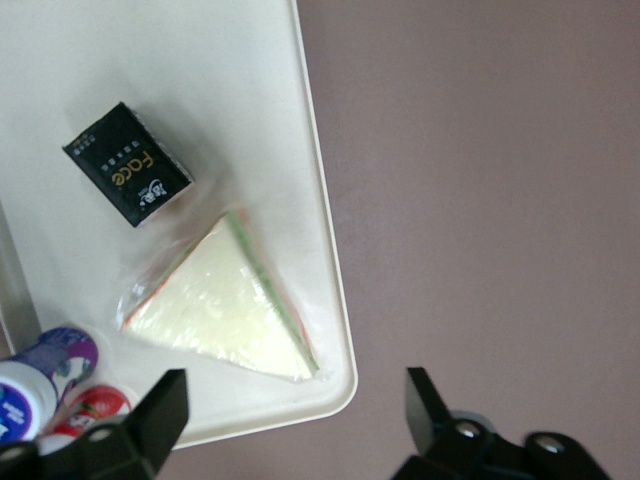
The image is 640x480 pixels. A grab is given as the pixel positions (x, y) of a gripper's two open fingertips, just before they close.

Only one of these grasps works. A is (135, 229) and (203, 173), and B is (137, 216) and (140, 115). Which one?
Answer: A

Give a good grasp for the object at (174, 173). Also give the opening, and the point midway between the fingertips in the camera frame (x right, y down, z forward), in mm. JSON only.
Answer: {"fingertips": [[100, 198], [177, 135]], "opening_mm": 76, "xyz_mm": [-140, -55, 289]}

